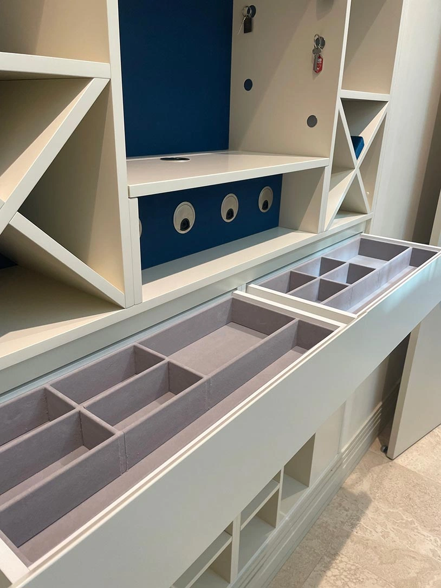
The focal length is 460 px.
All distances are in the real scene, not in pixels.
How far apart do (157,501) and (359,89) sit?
5.29ft

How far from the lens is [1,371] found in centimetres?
75

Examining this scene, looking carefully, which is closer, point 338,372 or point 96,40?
point 96,40

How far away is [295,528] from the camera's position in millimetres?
2016

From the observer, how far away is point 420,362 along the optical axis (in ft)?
7.64

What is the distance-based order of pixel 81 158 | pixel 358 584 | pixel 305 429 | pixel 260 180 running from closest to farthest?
pixel 81 158 → pixel 305 429 → pixel 260 180 → pixel 358 584

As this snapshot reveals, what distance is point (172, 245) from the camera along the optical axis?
1.25 meters

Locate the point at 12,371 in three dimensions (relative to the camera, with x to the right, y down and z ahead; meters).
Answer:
(-0.35, 0.13, 0.77)

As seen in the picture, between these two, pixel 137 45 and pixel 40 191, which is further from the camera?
pixel 137 45

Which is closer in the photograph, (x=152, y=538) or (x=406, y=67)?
(x=152, y=538)

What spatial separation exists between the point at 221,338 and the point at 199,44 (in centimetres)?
83

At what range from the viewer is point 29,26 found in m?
0.82

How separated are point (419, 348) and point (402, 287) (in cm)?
113

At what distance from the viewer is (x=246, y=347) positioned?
114cm

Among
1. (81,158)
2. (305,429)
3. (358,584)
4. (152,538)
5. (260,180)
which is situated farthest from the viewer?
(358,584)

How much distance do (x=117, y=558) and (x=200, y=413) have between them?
1.13 feet

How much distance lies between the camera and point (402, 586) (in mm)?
1843

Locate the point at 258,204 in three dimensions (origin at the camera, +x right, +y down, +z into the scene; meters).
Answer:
(0.12, -0.29, 1.52)

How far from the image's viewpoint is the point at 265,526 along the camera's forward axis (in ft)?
6.22

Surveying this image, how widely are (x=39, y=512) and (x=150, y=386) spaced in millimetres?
324

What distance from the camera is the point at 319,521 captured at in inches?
84.9

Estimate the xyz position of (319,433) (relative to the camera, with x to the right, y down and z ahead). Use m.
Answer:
(0.43, 0.61, 2.01)

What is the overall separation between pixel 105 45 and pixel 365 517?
2.21 metres
